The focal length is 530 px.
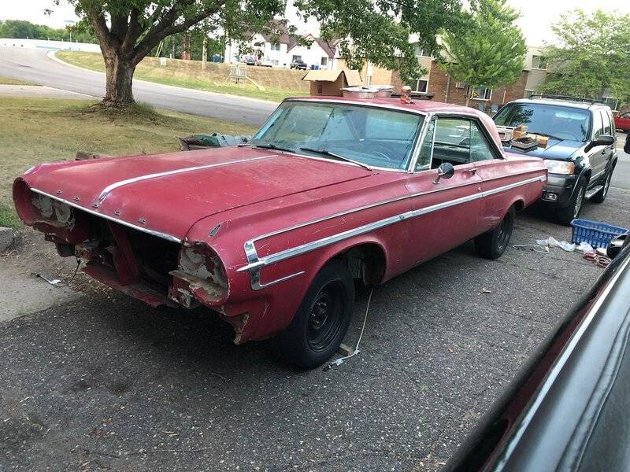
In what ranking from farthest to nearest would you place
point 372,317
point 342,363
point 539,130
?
1. point 539,130
2. point 372,317
3. point 342,363

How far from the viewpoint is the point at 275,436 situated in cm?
276

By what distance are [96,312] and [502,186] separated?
154 inches

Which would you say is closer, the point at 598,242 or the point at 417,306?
the point at 417,306

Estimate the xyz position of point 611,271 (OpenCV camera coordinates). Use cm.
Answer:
(125, 15, 224)

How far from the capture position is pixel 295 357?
322cm

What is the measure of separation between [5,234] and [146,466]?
3.23 meters

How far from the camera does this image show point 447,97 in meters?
44.4

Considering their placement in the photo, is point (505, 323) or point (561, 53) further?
point (561, 53)

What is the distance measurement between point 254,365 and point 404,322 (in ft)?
4.45

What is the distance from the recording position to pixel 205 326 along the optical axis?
378 cm

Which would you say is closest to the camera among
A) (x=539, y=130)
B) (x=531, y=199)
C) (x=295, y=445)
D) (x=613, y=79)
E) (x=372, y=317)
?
(x=295, y=445)

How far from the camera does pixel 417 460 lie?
8.85ft

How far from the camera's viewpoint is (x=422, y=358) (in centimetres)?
368

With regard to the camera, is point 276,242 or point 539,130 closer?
point 276,242

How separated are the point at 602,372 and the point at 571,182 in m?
6.81

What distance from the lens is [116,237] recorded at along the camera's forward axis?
10.5ft

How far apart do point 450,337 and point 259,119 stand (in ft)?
54.5

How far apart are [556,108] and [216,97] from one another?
945 inches

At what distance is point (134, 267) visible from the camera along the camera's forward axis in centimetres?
333

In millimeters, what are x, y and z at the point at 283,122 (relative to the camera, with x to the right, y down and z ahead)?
(-288, -1028, 4797)

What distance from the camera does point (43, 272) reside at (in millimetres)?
4430

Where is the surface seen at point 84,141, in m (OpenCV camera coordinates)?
(-4.31, -1.78, 9.93)
